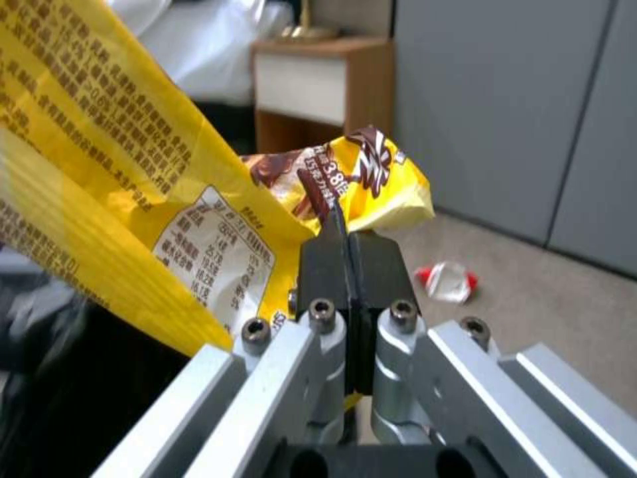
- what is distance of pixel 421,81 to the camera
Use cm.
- Looks like 105.4 cm.
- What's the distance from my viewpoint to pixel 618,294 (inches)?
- 31.4 in, roughly.
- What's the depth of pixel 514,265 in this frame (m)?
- Around 0.898 m.
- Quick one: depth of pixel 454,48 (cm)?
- Looks like 96.1 cm.
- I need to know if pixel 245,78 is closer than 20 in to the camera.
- No.
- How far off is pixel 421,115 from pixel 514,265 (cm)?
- My estimate is 46.1 cm.
